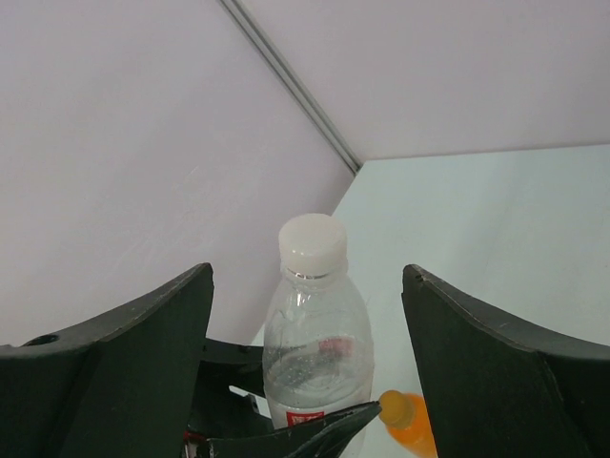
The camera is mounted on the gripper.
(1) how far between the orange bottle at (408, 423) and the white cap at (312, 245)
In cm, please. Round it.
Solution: 35
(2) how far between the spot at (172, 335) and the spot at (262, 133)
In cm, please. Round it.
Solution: 83
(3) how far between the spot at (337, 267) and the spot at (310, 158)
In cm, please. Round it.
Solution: 82
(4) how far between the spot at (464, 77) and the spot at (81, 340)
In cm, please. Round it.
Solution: 74
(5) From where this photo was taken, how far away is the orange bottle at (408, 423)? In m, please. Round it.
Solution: 0.43
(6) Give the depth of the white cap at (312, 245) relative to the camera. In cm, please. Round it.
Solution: 18
